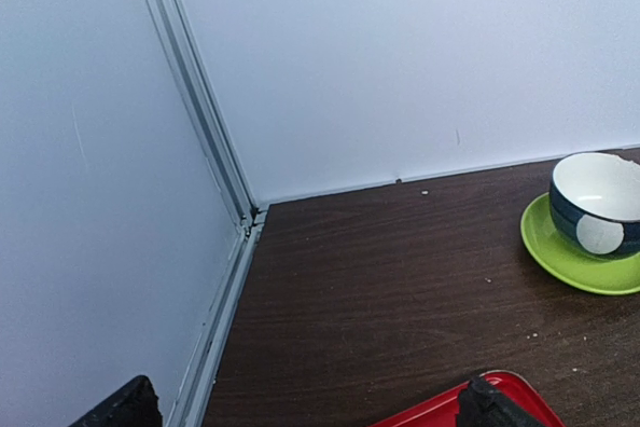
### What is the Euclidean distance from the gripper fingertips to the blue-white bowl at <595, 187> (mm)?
My estimate: 345 millimetres.

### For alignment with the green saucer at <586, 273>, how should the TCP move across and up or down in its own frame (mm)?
Go 235 millimetres to the right and 57 millimetres down.

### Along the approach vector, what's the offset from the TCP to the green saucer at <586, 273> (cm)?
About 13.7 centimetres along the axis.

